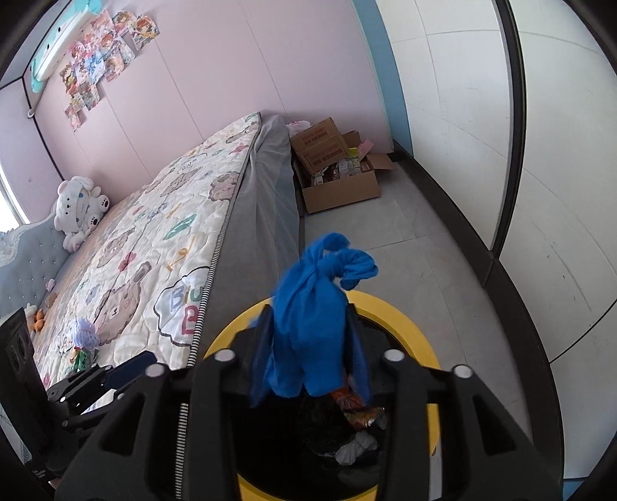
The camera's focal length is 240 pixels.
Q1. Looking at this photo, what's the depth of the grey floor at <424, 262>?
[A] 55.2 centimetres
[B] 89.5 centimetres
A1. B

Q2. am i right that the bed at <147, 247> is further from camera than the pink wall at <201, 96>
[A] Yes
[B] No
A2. B

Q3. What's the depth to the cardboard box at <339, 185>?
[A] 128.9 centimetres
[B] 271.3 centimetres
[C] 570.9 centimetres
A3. A

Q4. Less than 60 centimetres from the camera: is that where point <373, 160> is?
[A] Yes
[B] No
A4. B

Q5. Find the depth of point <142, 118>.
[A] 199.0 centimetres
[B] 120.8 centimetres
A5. B

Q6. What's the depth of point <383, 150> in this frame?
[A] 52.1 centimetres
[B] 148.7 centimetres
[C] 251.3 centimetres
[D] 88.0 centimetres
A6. B

